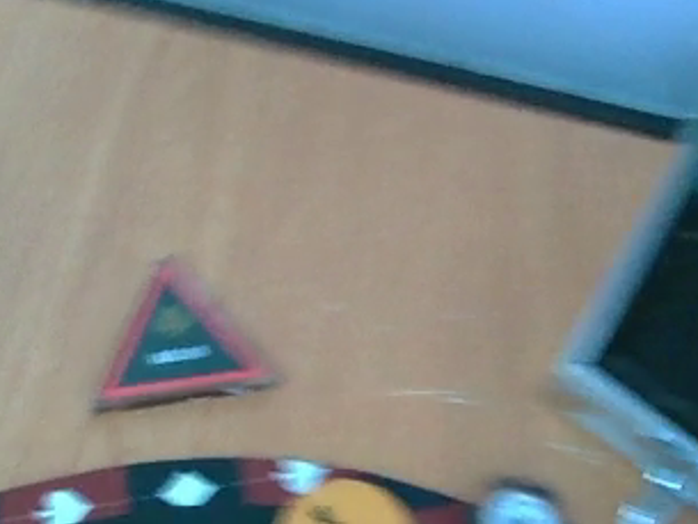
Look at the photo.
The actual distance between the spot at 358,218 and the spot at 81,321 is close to 0.127m.
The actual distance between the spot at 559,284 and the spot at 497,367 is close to 0.055m.
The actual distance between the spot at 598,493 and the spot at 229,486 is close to 0.145m.
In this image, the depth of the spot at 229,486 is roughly 0.323m.
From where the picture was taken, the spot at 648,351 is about 0.374m away.
